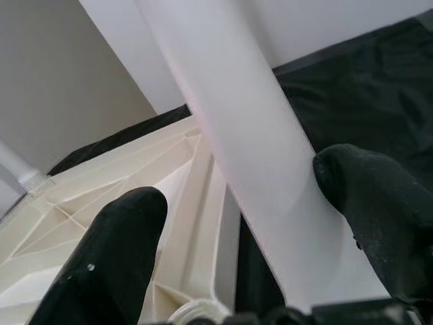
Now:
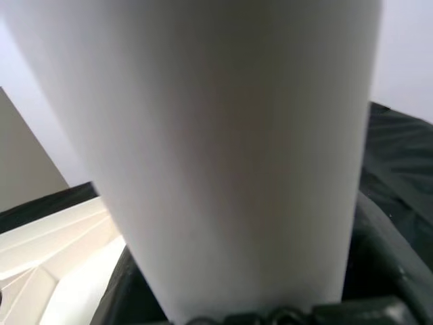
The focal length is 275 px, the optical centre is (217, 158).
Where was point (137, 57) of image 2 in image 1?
out of view
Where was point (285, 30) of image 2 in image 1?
out of view
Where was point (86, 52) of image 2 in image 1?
out of view
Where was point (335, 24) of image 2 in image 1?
out of view
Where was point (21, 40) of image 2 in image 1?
out of view
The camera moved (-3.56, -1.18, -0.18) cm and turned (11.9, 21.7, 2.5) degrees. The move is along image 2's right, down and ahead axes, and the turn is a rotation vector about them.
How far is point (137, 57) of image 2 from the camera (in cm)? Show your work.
Match in image 1: out of view, so can't triangulate
Depth by eye ≈ 4.1 cm
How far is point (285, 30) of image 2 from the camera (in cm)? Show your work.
Match in image 1: out of view, so can't triangulate
Depth by eye ≈ 4.1 cm
